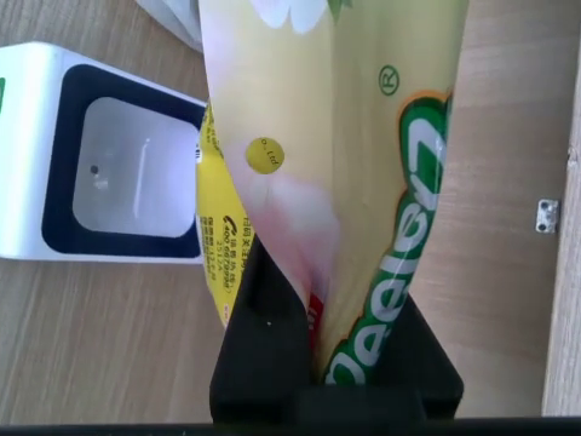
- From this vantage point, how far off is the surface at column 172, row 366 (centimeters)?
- 29.6 cm
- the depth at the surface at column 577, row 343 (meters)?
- 0.236 m
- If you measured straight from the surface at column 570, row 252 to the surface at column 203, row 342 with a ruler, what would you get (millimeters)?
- 263 mm
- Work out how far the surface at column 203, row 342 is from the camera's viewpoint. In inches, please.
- 12.6 in
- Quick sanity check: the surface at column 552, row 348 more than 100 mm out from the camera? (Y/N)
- Y
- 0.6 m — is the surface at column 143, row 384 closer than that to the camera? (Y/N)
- Y
